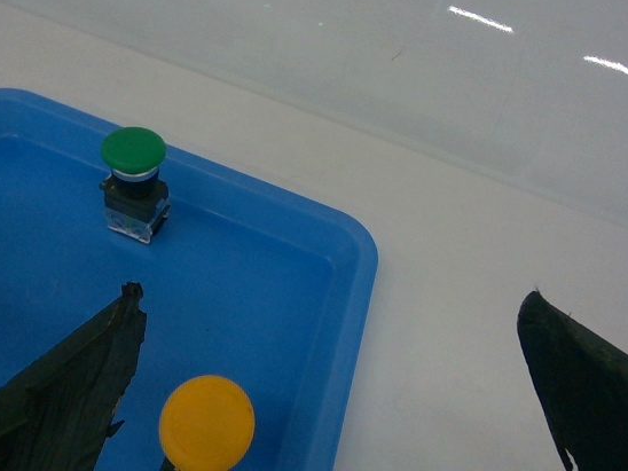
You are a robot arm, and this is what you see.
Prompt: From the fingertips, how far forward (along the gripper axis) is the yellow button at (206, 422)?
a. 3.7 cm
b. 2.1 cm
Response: a

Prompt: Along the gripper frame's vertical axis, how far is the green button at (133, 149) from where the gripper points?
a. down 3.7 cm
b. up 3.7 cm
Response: a

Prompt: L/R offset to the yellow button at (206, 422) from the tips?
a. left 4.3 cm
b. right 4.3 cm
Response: a

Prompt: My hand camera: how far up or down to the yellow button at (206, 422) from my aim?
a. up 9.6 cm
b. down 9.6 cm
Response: b

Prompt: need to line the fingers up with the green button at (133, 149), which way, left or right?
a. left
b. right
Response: a

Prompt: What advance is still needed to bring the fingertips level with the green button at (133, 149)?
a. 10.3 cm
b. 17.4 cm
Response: b

